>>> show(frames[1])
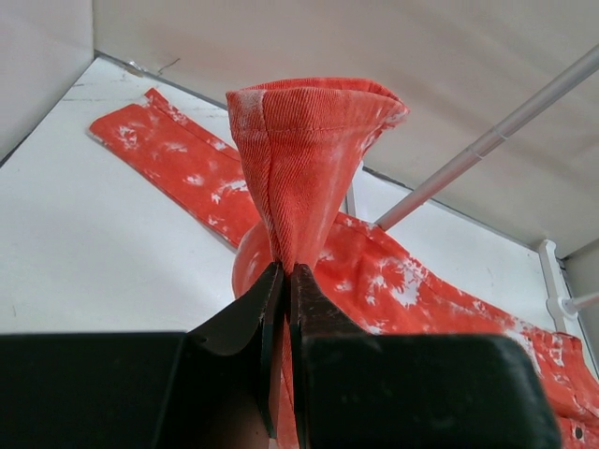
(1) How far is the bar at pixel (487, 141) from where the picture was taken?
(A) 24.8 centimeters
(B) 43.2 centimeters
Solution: B
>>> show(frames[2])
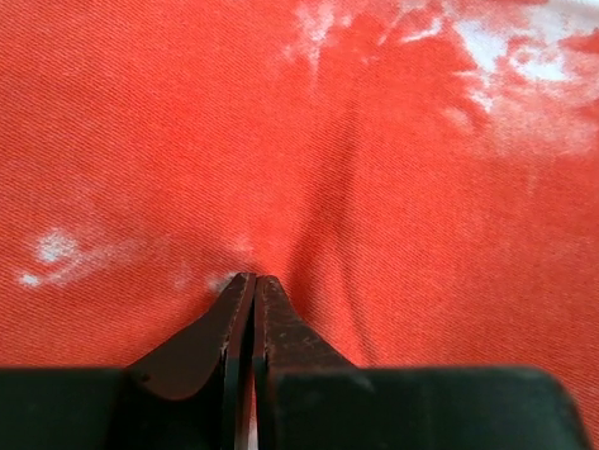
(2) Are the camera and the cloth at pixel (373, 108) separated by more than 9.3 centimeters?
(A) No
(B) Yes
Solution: B
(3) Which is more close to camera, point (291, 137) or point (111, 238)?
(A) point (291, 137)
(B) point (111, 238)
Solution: B
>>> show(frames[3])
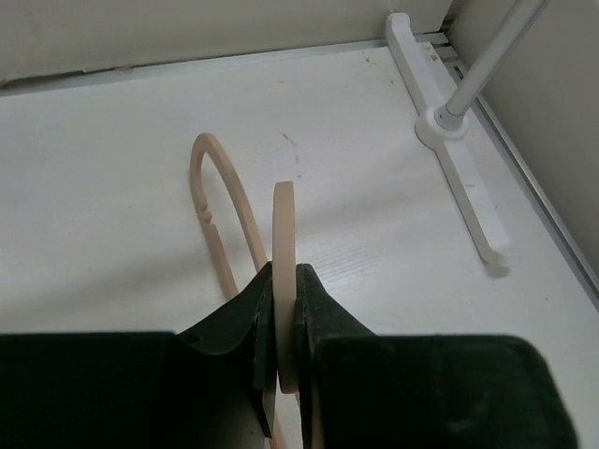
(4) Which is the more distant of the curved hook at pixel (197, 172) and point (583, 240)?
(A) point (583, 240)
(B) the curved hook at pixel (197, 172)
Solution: A
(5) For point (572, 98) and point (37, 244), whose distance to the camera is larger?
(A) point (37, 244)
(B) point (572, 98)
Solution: B
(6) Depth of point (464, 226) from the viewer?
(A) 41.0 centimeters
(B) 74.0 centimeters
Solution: A
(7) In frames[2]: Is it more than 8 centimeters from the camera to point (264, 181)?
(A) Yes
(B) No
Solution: A
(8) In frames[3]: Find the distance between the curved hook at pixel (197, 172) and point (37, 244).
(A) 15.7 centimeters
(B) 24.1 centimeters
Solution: A
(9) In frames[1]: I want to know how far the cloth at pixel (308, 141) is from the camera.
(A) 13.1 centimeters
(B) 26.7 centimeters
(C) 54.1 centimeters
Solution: A
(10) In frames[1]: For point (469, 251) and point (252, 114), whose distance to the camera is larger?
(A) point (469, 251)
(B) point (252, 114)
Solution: A
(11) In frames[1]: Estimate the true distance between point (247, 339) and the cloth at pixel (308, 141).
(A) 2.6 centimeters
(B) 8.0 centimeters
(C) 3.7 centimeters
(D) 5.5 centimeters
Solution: B
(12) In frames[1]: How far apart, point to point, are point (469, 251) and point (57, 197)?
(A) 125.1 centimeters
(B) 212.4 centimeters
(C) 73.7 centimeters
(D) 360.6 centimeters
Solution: C
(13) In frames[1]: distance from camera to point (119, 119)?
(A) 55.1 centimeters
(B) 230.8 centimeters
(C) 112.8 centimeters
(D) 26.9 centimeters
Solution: A
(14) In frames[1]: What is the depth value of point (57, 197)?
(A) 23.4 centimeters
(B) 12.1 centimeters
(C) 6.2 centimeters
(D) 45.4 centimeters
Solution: D
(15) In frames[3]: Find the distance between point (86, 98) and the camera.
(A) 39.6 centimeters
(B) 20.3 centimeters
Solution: A
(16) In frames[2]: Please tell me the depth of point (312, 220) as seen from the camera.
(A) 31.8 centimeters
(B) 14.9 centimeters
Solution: B
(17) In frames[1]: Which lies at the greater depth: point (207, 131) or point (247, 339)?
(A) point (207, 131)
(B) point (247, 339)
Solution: A
